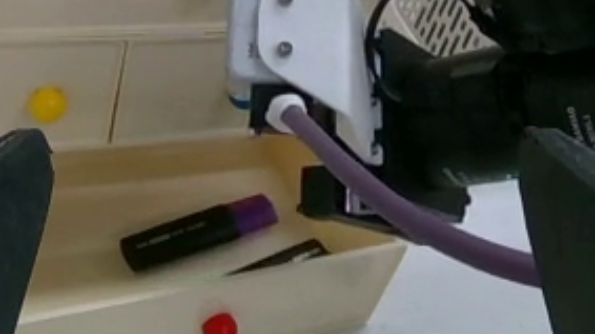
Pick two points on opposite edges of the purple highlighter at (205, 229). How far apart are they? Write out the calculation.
Real span ≈ 10.6 cm
Opposite edges: (125, 256), (275, 206)
Span in pixels = √((275 − 125)² + (256 − 206)²) = 158 px
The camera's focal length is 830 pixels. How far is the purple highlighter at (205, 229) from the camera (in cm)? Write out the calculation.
Depth = focal length × real span ÷ span in pixels = 830 × 10.6 ÷ 158 = 55.7 cm
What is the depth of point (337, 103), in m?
0.284
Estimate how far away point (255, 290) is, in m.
0.440
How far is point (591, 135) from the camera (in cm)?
29.9
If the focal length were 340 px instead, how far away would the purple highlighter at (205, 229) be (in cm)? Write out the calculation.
Depth = focal length × real span ÷ span in pixels = 340 × 10.6 ÷ 158 = 22.8 cm
